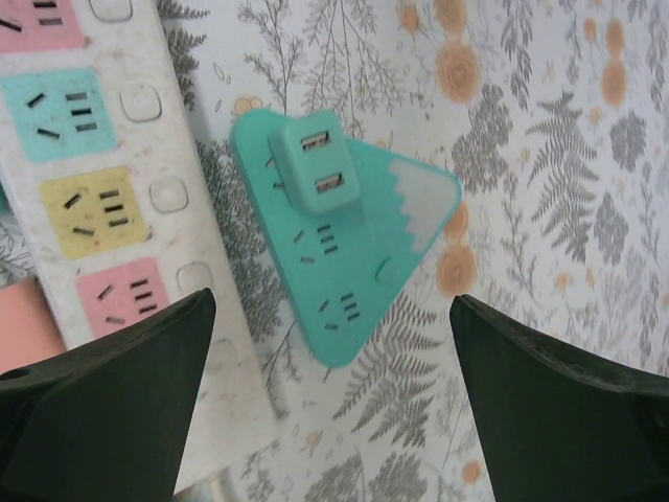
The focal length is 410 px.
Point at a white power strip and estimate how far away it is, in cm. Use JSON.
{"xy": [102, 182], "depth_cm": 17.7}
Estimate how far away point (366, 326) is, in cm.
24.0
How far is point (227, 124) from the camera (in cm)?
22.8
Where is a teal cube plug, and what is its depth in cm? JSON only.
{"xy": [312, 157], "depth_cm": 16.9}
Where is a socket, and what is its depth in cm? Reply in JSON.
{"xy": [94, 211], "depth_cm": 17.7}
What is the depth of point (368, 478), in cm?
29.7
